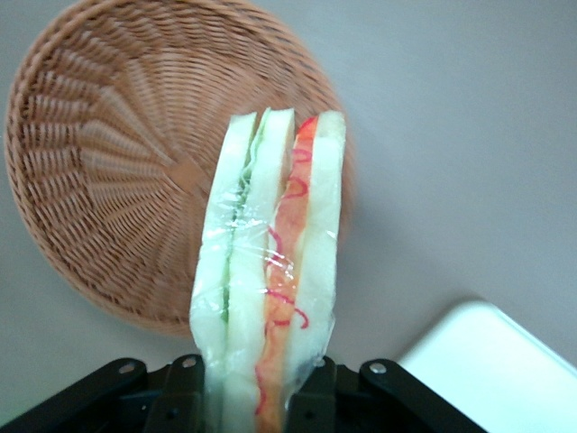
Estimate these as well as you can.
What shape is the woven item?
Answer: It is round.
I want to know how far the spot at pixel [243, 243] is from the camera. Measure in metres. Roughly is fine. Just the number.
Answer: 0.12
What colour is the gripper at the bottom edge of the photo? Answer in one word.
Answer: Black
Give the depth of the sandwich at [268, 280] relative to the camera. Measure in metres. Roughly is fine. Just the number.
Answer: 0.11
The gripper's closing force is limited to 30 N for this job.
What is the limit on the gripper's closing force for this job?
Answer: The closing force is limited to 30 N.
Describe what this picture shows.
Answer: A black gripper holds a plastic-wrapped sandwich over a grey surface, with a round brown wicker basket behind it and a pale, smooth-edged object at the lower right.
